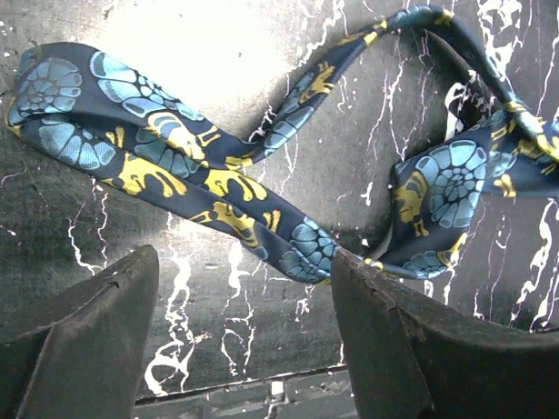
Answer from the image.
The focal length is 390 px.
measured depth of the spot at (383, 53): 25 cm
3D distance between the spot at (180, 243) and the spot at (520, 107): 25 cm
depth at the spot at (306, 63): 23 cm
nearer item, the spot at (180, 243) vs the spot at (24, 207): The spot at (24, 207)
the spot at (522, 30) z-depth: 31 cm
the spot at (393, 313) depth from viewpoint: 9 cm
